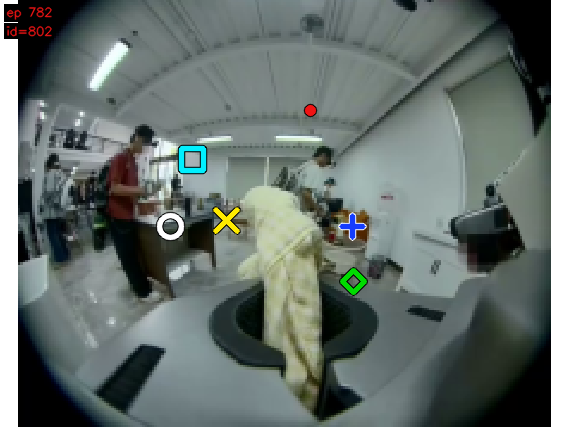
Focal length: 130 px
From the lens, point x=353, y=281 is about 1.37 meters away.
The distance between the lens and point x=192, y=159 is 3.85 meters.
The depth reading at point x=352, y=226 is 2.35 meters.
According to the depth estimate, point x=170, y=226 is 0.77 meters from the camera.
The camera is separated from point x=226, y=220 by 4.13 meters.
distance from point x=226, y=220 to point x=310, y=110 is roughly 4.01 meters
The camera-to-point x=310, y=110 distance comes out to 2.18 meters.
